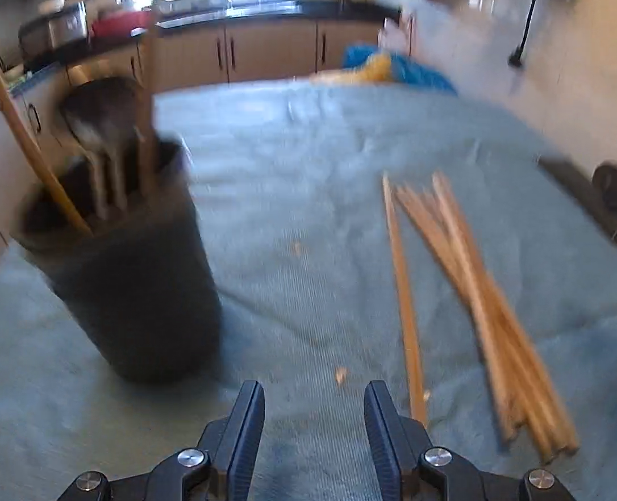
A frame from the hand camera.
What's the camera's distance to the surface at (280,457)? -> Roughly 135 mm.
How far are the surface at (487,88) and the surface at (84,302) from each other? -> Roughly 950 mm.
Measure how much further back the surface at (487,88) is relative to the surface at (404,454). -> Roughly 678 mm.
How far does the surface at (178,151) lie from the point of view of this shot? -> Roughly 134 mm.
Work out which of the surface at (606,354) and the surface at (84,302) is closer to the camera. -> The surface at (84,302).
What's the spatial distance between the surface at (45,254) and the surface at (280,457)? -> Roughly 127 mm.
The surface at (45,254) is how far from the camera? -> Roughly 94 mm.
